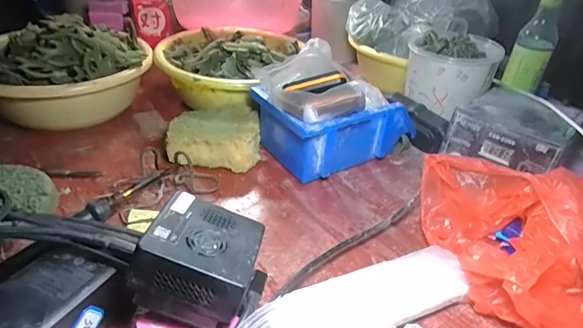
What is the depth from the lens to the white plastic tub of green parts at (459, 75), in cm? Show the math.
Edges: (408, 56), (504, 56)
Real size parallel to the image plane ~ 12.7 cm
Size in the image = 504 - 408 = 96 px
Focal length ~ 400 px
Depth = focal length * real size / size in the image = 400 * 12.7 / 96 = 52.9 cm
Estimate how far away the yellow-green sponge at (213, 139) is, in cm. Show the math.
Edges: (165, 139), (260, 139)
Real size parallel to the image plane ~ 11.6 cm
Size in the image = 260 - 165 = 95 px
Depth = focal length * real size / size in the image = 400 * 11.6 / 95 = 48.8 cm
